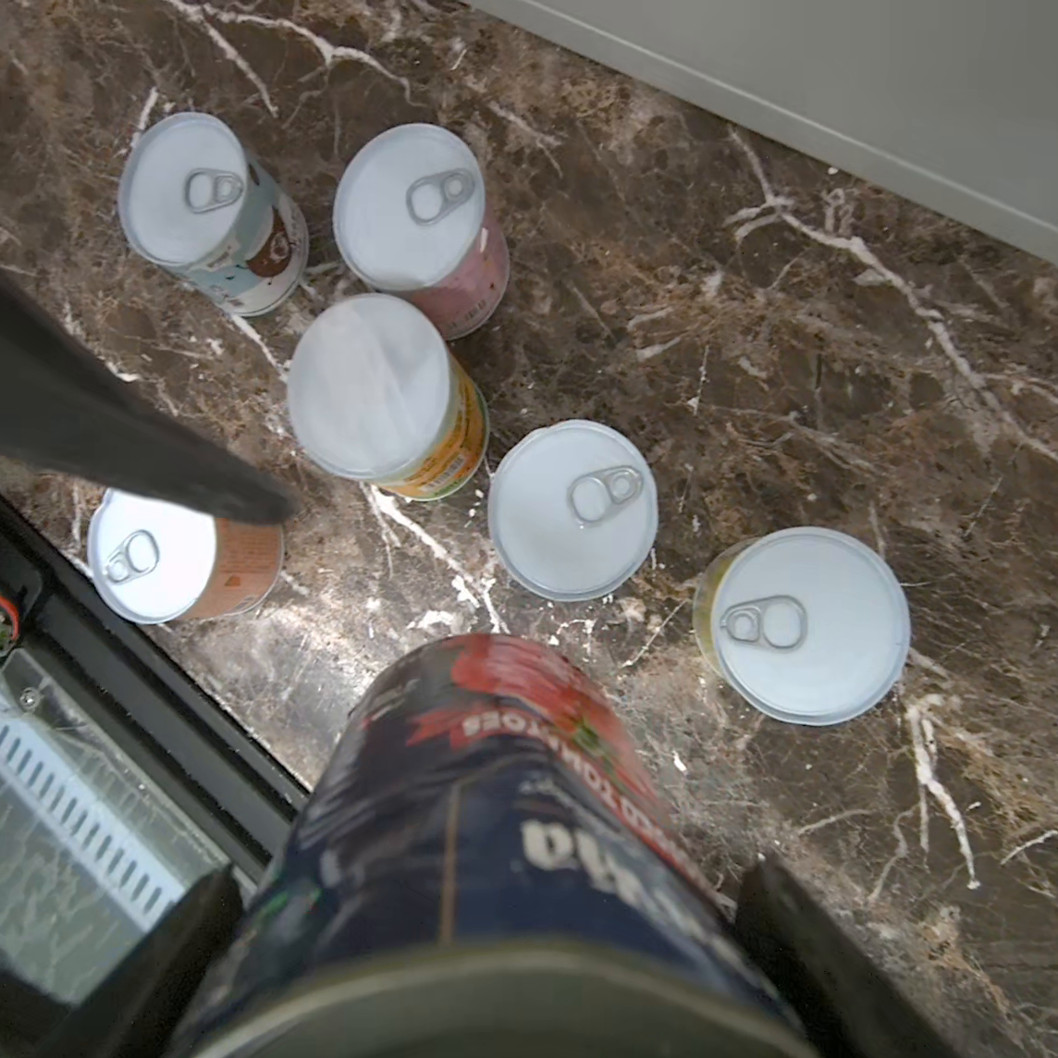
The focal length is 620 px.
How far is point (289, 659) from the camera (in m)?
0.36
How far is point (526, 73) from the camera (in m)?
0.35
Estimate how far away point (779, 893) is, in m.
0.08
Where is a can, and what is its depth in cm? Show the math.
Pixel: (207, 214)
Edges: (175, 275), (254, 155)
Apparent size = √((254 − 175)² + (275 − 155)²) = 144 px
Actual size ≈ 7.0 cm
Depth = focal length × actual size ÷ apparent size = 620 × 7.0 ÷ 144 = 30.1 cm
